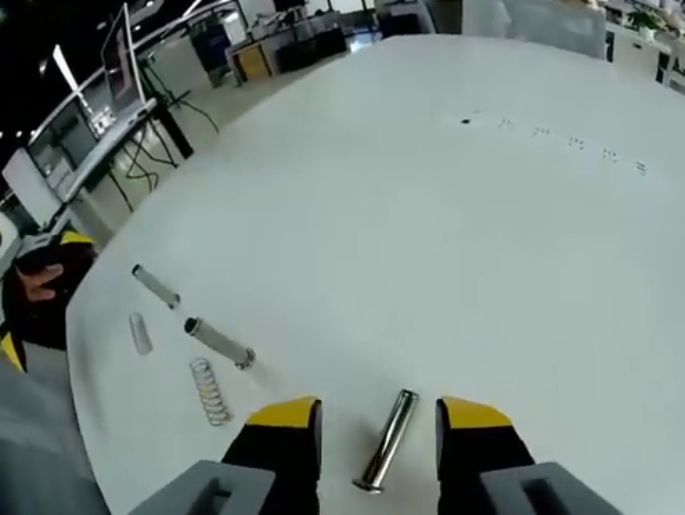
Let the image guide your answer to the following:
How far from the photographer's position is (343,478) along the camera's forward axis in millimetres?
124

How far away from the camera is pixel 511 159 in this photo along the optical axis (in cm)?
23.5

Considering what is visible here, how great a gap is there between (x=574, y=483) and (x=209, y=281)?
0.286 metres

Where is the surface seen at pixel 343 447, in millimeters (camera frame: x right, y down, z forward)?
(-1, 103, 135)

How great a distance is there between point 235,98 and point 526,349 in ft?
15.930

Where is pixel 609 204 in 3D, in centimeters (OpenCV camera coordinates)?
(22.4, -5.1, 16.9)

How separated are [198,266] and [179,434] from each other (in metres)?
0.166

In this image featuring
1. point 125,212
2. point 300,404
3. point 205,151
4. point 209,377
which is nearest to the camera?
point 300,404

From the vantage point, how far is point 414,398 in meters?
0.138

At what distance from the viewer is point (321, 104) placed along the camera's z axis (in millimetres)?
458

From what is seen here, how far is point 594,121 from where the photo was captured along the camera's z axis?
24.3 centimetres

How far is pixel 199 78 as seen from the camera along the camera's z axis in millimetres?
4613

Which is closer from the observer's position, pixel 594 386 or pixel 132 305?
pixel 594 386

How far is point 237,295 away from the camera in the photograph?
0.763 feet

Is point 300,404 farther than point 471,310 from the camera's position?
No

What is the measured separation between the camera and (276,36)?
12.698 feet

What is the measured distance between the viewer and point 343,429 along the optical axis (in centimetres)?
14.2

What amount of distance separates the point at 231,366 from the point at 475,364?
163mm

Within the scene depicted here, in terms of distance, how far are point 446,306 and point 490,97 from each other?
1.087ft

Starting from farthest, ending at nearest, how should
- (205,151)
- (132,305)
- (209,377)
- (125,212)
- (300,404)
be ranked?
(125,212) > (205,151) > (132,305) > (209,377) > (300,404)

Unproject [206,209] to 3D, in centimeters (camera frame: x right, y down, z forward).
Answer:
(-17.5, -6.3, 34.7)

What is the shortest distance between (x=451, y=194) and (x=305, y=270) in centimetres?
13.4
